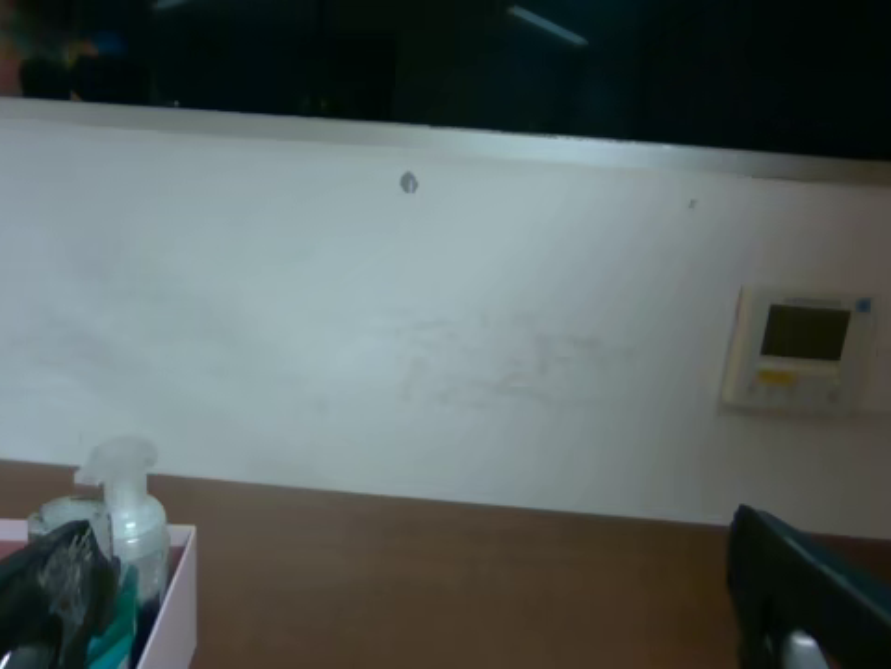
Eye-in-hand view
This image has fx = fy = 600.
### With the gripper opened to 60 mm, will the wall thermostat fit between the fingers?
No

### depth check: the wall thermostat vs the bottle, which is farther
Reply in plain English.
Between the wall thermostat and the bottle, the more distant from the lens is the wall thermostat.

